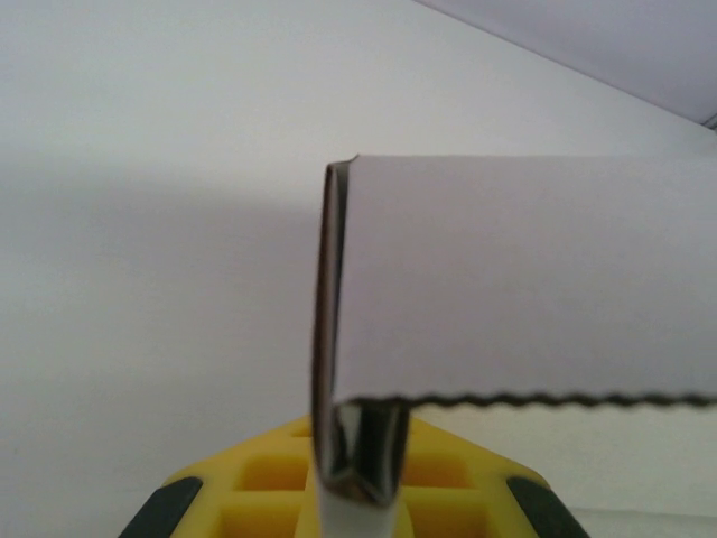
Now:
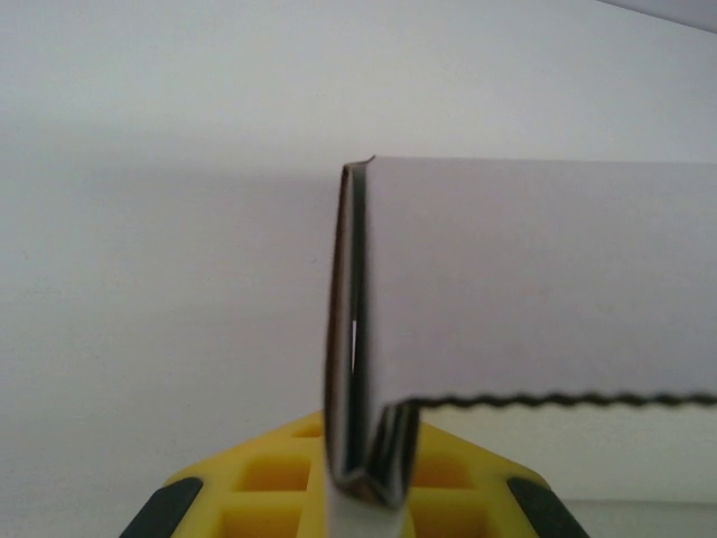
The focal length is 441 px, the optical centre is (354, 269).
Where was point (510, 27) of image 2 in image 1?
[516, 87]
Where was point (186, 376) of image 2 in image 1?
[243, 347]
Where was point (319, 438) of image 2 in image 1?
on the gripper
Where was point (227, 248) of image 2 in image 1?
[281, 239]
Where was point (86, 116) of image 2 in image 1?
[159, 109]
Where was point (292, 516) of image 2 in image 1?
on the gripper
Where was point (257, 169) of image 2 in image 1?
[306, 175]
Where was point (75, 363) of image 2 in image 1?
[143, 324]
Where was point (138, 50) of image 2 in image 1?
[204, 61]
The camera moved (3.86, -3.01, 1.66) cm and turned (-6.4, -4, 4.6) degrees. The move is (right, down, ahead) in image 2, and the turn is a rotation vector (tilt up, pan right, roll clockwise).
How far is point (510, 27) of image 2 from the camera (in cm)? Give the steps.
Same point in image 1: (516, 87)
Lens distortion: small
With the camera's turn undone = (516, 87) rotated by (6.4, 4, -4.6) degrees = (544, 5)
Disparity in x = 544 − 510 = 34 px
Pixels from centre = 544 − 354 = 190 px
Depth = (focal length × move right − pixels from centre × move ahead) / disparity = (441 × 3.86 − 190 × 1.66) / 34 = (1702.26 − 315.4) / 34 = 1386.86 / 34 = 40.8 cm
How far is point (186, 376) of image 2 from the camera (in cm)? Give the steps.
Same point in image 1: (243, 347)
Lens distortion: small
With the camera's turn undone = (243, 347) rotated by (6.4, 4, -4.6) degrees = (281, 303)
Disparity in x = 281 − 186 = 95 px
Pixels from centre = 281 − 354 = -73 px
Depth = (focal length × move right − pixels from centre × move ahead) / disparity = (441 × 3.86 − (-73) × 1.66) / 95 = (1702.26 − (-121.18)) / 95 = 1823.44 / 95 = 19.2 cm
